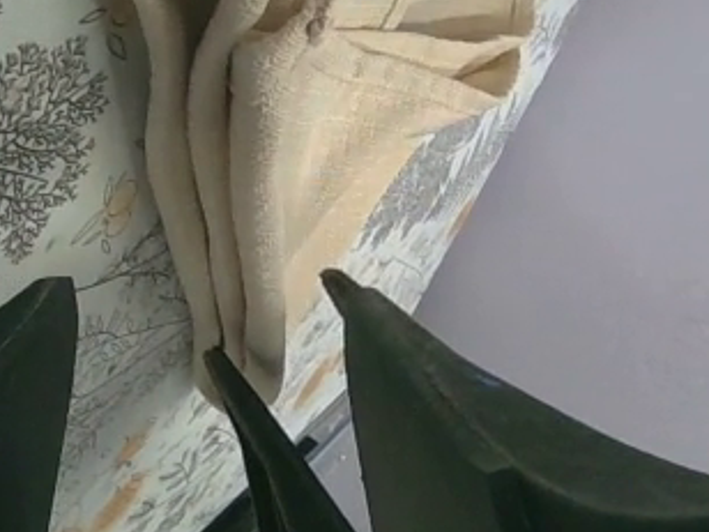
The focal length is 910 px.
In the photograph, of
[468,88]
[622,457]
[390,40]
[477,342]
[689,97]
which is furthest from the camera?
[477,342]

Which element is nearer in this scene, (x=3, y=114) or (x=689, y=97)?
(x=3, y=114)

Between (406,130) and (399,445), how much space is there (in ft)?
0.73

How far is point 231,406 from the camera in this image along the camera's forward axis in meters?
0.25

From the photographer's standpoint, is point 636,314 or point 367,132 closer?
point 367,132

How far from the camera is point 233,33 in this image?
14.1 cm

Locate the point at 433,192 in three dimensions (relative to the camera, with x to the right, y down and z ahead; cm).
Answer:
(4.5, -4.3, 53.8)

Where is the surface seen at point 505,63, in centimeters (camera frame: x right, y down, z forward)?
(6.0, -8.2, 37.1)

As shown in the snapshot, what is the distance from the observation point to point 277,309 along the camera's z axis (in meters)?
0.23

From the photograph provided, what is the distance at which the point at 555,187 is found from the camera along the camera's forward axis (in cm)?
73.0

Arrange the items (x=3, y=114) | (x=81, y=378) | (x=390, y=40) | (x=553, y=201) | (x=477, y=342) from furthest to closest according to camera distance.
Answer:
(x=477, y=342), (x=553, y=201), (x=390, y=40), (x=81, y=378), (x=3, y=114)

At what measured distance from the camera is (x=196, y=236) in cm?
21.5

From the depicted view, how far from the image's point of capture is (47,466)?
123 millimetres

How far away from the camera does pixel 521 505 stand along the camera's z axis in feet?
0.23

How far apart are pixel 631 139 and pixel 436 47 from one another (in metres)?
0.43

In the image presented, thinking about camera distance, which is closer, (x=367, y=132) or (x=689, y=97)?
(x=367, y=132)

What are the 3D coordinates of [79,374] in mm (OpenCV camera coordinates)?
(-72, 29, 232)

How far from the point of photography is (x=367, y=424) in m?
0.13

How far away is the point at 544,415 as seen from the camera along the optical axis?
0.312ft

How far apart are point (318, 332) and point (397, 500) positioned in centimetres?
36.9

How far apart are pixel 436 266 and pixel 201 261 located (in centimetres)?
51.1

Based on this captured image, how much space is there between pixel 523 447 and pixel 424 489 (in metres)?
0.01

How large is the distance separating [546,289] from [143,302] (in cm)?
55.7
